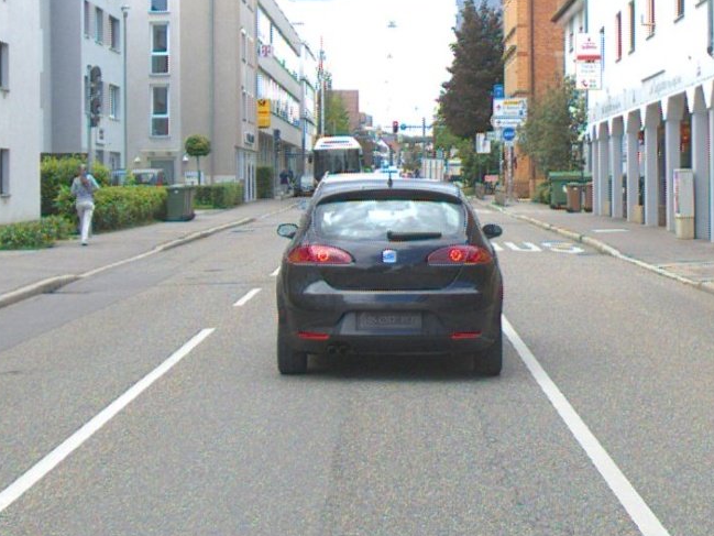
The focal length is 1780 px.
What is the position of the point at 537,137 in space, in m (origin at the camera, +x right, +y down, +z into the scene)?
(7.90, -5.42, 77.05)

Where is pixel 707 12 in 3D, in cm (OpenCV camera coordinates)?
(707, -489, 3529)

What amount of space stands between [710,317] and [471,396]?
7.85m

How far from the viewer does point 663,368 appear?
14.2 metres

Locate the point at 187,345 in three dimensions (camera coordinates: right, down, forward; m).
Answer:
(-1.53, 0.67, 16.31)

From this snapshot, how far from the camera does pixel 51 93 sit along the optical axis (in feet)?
218

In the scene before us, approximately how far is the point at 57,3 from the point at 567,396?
56.7 m

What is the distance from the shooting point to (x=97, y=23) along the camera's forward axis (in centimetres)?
7167

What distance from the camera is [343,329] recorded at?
12.8 meters

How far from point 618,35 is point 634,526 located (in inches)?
1821

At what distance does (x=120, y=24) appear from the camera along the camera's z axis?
7634 centimetres

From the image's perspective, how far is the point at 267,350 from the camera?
51.3ft

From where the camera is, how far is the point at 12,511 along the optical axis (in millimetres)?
8362

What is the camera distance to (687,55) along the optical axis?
38.3 metres

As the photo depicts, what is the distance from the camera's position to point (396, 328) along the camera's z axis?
12.6 m
